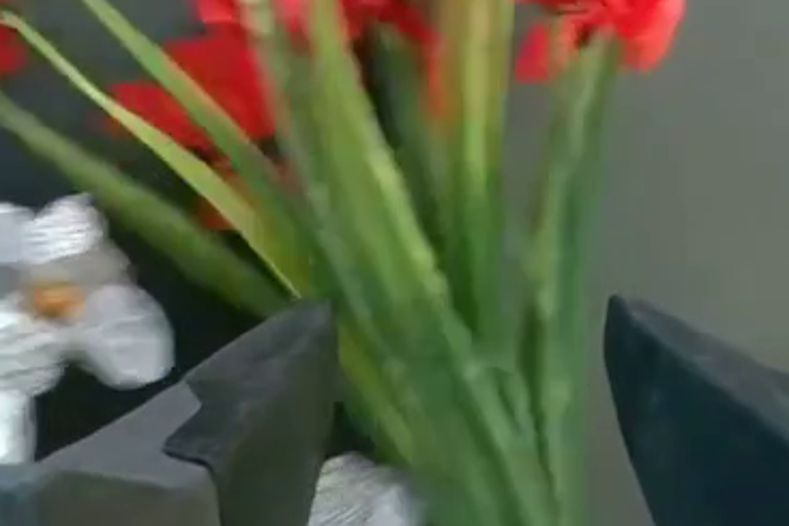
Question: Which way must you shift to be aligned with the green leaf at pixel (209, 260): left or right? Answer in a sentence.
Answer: The answer is left.

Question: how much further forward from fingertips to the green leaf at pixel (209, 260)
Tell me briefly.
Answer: Close to 6mm.

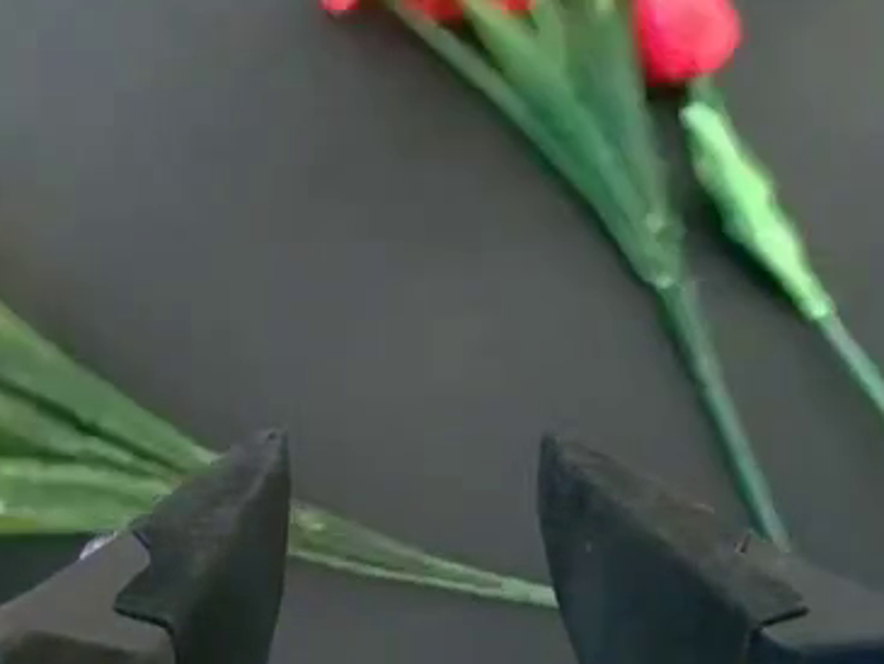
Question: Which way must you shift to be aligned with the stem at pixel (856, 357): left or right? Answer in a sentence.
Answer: The answer is right.

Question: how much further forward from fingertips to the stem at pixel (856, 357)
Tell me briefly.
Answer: Close to 184mm.

